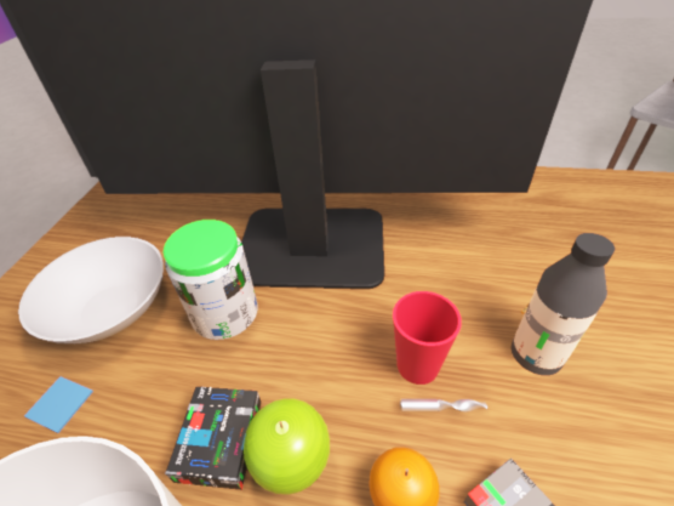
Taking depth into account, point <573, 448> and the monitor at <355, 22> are 46.9 cm apart.
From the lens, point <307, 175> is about 50.1 cm away.
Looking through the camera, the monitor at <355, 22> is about 40.2 cm away.
